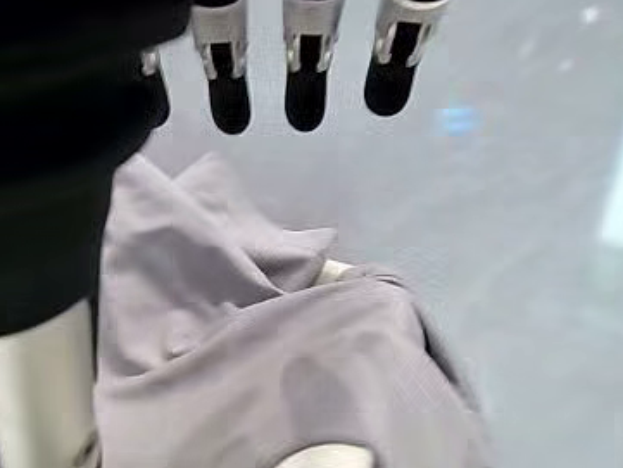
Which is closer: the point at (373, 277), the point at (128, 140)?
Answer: The point at (128, 140)
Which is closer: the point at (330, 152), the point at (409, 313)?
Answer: The point at (409, 313)
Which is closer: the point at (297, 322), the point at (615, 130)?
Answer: The point at (297, 322)
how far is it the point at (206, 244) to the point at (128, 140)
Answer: Around 24.9 centimeters
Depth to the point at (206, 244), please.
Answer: Around 30.8 centimeters
